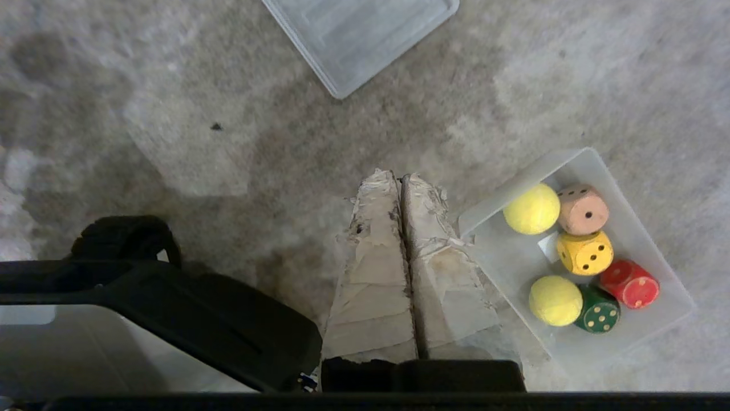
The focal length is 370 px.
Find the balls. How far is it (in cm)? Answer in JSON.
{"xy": [532, 209], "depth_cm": 42.4}
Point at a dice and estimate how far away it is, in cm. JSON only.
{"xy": [585, 253], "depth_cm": 44.2}
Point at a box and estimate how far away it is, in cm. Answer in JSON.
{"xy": [639, 331], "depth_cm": 46.0}
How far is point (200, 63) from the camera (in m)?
0.451
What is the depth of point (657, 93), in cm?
43.6
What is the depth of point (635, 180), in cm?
46.5
